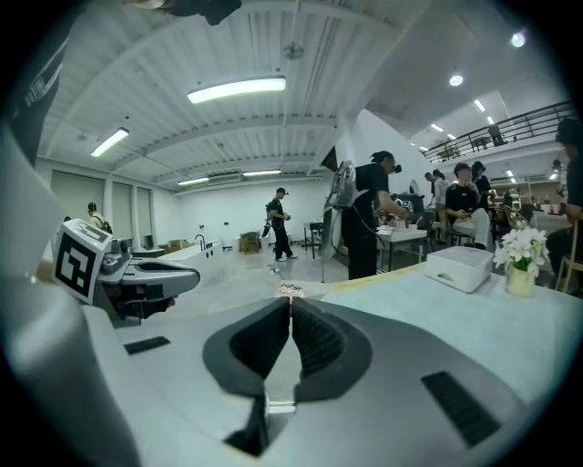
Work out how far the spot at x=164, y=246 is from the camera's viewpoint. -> About 357.6 centimetres from the camera.
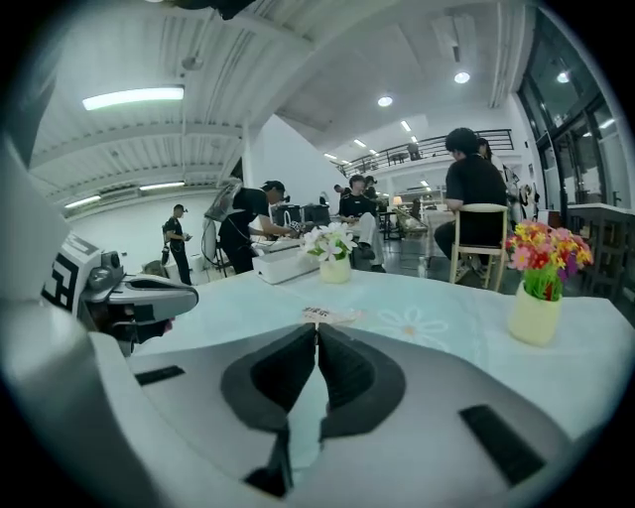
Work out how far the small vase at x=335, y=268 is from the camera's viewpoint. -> About 46.4 centimetres from the camera.
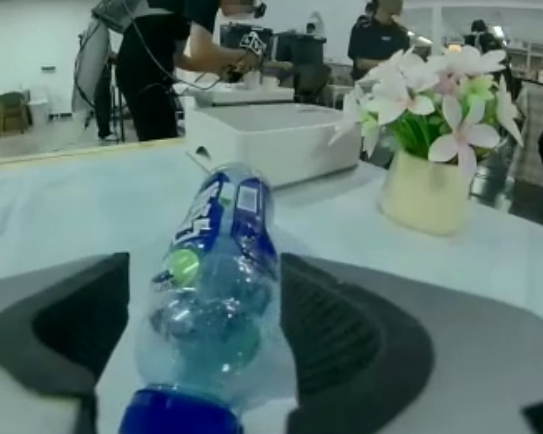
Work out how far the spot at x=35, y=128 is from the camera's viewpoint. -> About 275.7 centimetres from the camera.
